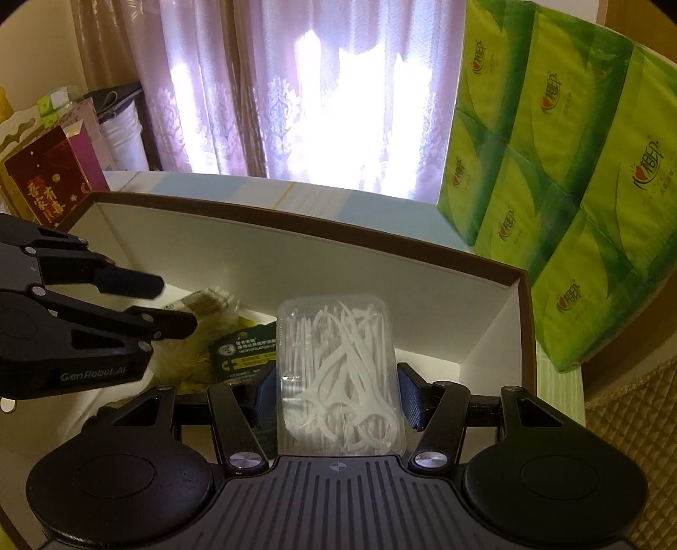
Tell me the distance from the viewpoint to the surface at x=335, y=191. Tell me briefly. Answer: Approximately 38.9 cm.
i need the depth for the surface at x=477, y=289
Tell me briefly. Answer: Maybe 17.1 cm.
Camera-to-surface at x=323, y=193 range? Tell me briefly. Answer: Looks like 38.6 cm.
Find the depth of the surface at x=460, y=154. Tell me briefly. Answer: Approximately 29.0 cm.
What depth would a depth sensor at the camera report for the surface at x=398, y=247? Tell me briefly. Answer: Close to 17.1 cm.
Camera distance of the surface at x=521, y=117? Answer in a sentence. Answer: The surface at x=521, y=117 sits about 19.4 cm away.
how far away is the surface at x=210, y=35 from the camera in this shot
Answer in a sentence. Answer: The surface at x=210, y=35 sits about 83.6 cm away.
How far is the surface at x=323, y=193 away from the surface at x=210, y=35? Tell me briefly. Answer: roughly 107.7 cm
